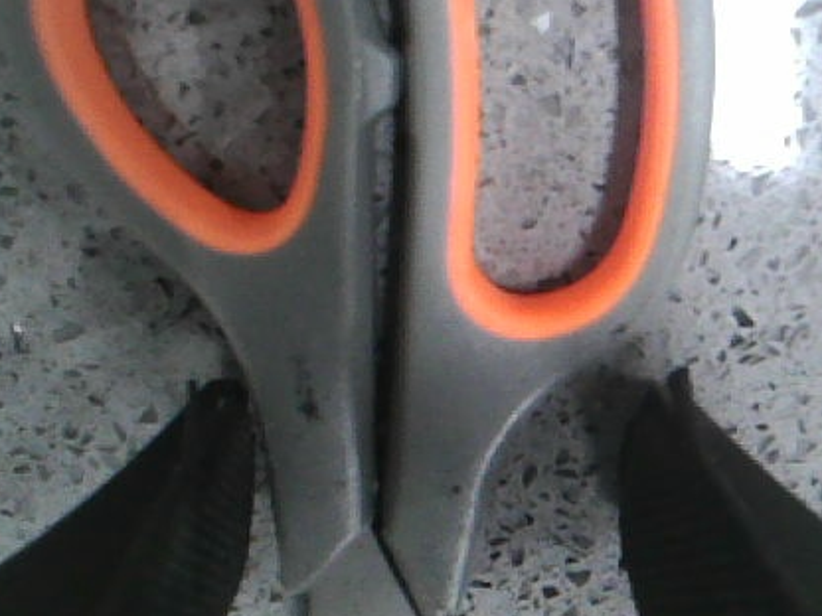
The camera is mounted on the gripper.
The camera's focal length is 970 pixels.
Distance and direction, both horizontal and vertical, from the gripper's aim to the whole scissors at (374, 522) (centimetres)? No need to be exact.
Answer:
left: 1, down: 1
